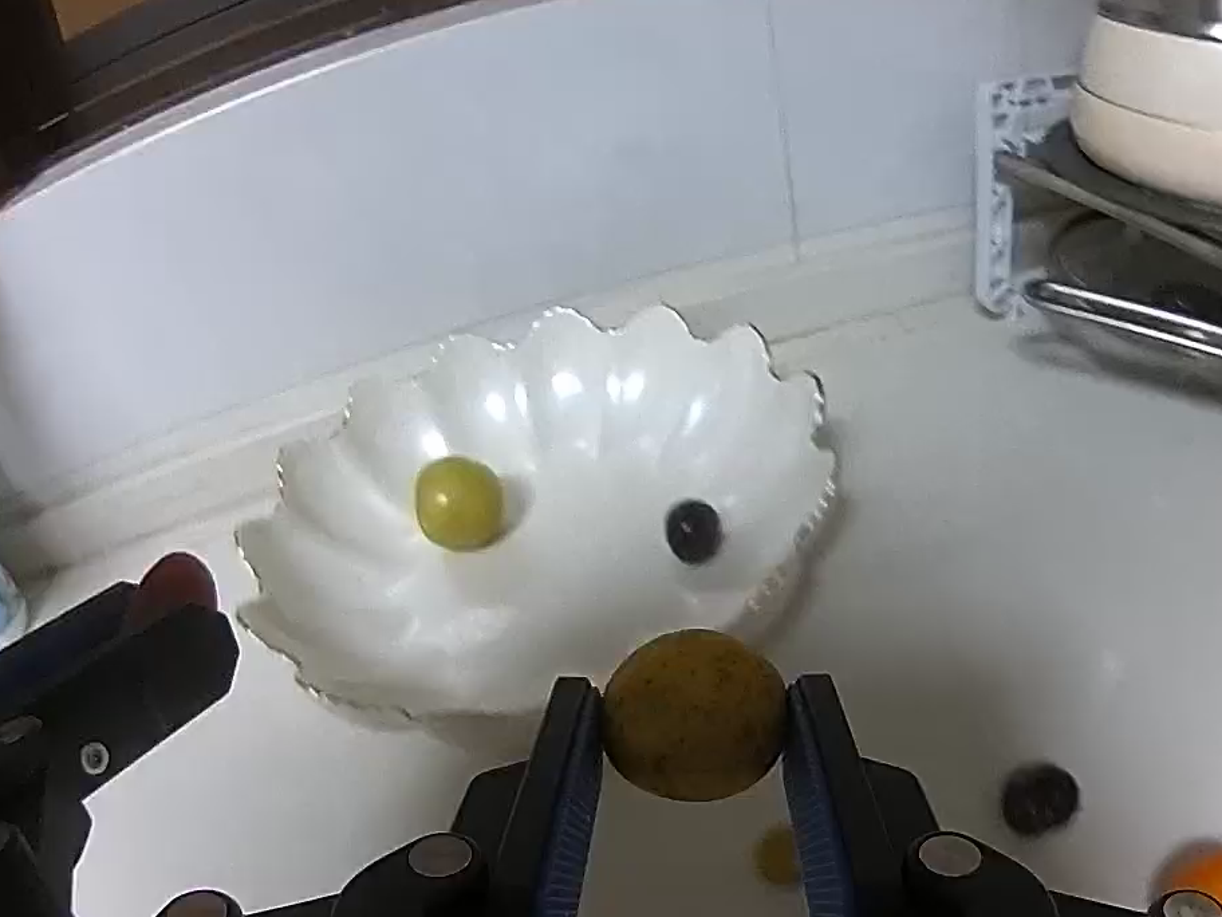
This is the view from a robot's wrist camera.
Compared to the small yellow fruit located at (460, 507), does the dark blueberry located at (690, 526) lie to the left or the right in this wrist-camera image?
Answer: Right.
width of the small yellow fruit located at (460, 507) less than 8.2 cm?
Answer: Yes.
